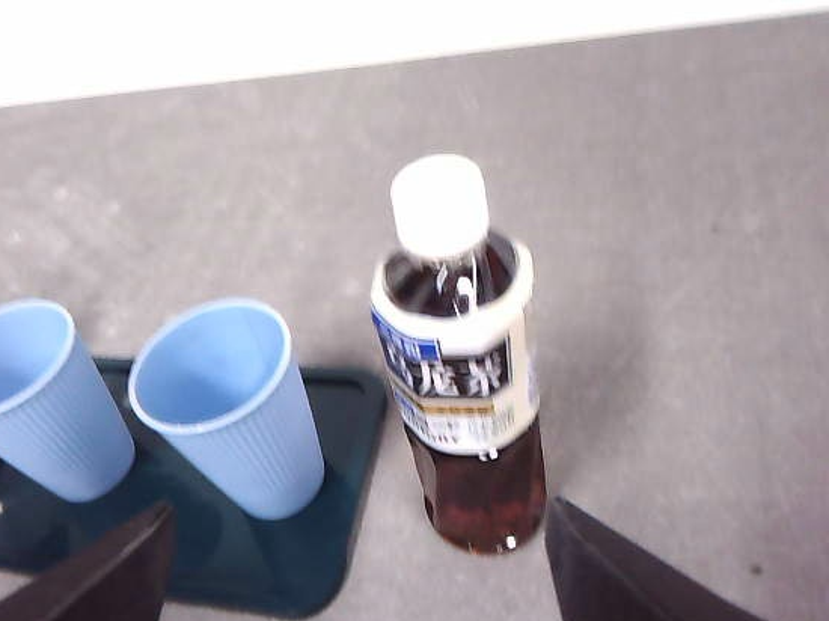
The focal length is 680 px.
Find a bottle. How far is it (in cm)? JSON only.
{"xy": [452, 294], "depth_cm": 22.8}
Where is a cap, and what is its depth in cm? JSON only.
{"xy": [439, 195], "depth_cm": 21.8}
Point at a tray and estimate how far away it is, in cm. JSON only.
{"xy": [237, 561], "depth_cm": 37.4}
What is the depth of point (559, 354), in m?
0.423
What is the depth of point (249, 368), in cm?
37.8
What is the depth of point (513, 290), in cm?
23.1
